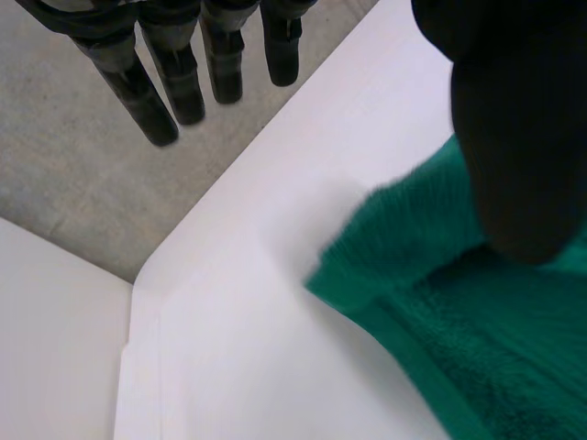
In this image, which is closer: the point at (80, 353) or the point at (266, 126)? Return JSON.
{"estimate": "point at (80, 353)"}

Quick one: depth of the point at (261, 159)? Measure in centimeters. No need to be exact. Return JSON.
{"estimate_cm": 51}

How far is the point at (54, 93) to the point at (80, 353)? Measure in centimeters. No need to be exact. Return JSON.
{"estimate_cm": 33}

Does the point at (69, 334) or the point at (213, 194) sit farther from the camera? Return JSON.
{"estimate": "point at (213, 194)"}

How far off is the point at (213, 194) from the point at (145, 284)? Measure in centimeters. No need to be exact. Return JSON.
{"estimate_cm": 17}

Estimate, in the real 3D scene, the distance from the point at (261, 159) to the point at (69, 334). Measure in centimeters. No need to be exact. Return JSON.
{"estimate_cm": 32}

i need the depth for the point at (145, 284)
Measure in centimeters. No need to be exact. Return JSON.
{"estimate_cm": 54}

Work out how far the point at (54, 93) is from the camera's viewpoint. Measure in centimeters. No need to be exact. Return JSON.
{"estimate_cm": 46}

